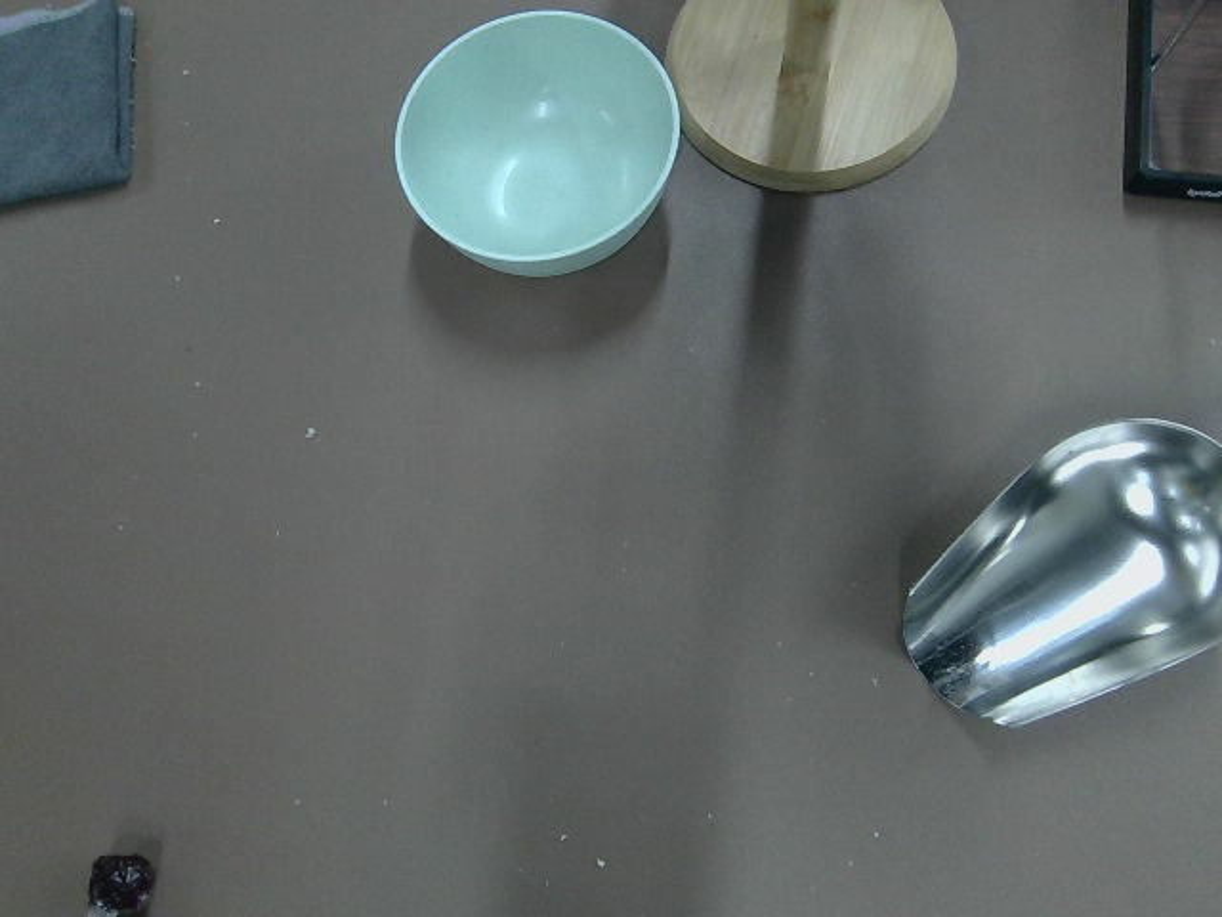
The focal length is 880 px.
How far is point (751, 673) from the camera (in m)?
0.393
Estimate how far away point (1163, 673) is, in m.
0.376
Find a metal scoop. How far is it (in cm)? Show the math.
Location: (1079, 587)
Opposite edges: (1032, 466), (1120, 686)
Size in pixels = √((1120 − 1032)² + (686 − 466)²) = 237 px
Physical size ≈ 9.4 cm
Depth = focal length × physical size ÷ size in pixels = 880 × 9.4 ÷ 237 = 34.9 cm
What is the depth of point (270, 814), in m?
0.400
